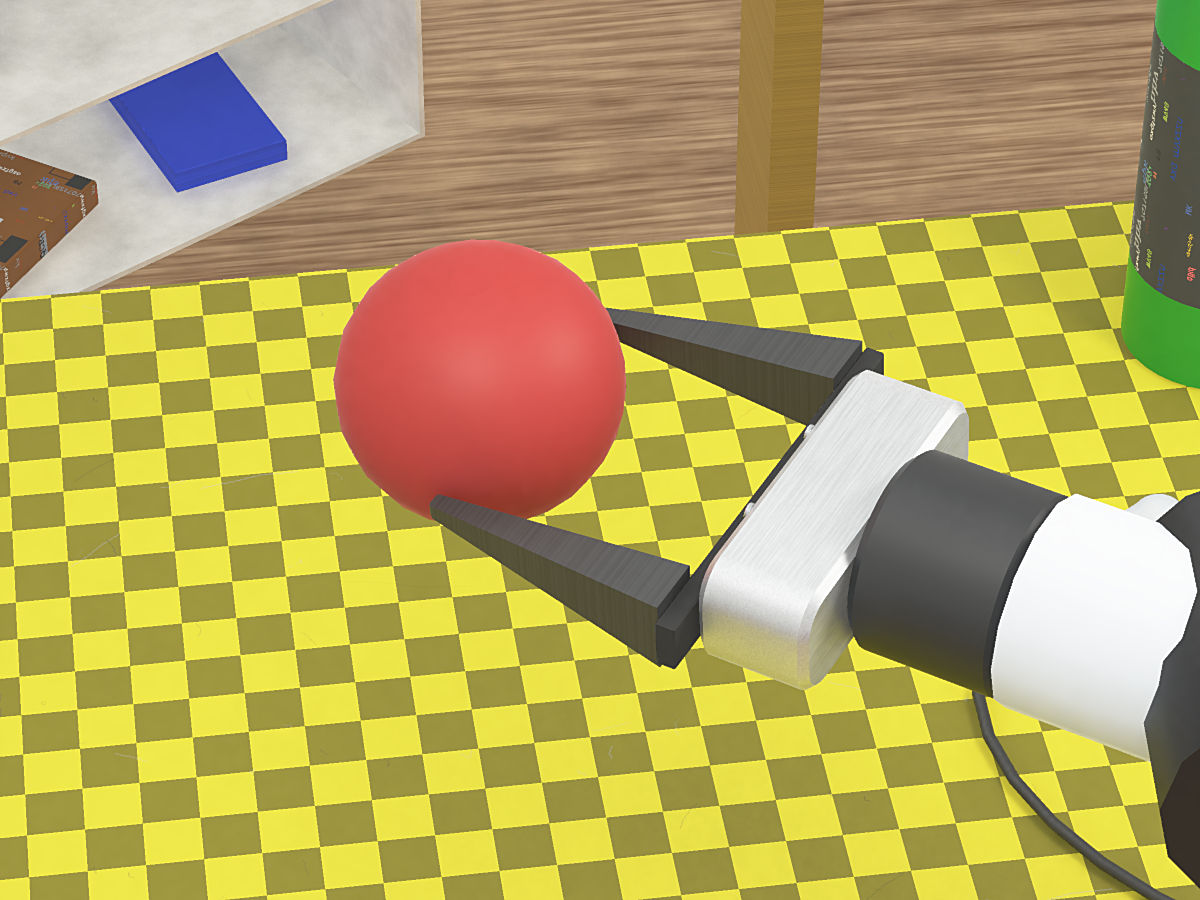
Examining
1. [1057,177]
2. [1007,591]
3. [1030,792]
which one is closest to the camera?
[1007,591]

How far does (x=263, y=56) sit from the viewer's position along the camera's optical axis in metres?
3.345

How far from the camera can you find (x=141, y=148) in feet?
10.648

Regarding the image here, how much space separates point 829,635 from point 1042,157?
224.9 cm

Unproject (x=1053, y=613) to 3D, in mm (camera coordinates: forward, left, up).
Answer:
(1009, -116, -42)

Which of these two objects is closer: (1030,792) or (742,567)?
(742,567)

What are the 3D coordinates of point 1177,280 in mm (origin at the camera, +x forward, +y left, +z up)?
(1560, -228, 67)

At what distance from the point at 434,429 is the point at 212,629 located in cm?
43.2

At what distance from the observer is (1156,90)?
5.001 feet

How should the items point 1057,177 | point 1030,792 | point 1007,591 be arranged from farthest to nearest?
point 1057,177, point 1030,792, point 1007,591

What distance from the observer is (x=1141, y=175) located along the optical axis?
5.110 ft

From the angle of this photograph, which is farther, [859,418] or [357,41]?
[357,41]

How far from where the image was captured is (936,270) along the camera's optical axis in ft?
5.407

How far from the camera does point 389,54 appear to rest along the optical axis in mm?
3247

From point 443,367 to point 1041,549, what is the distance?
6.70 inches

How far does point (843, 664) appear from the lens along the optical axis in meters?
1.468

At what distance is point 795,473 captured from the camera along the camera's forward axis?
1055 millimetres

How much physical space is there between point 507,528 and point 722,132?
2.232m

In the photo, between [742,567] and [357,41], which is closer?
[742,567]

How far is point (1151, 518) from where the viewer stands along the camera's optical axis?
4.921 feet

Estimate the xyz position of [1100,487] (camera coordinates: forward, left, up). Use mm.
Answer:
(1544, -195, -15)

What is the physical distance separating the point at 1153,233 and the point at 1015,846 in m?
0.286

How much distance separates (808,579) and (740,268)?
2.074 ft
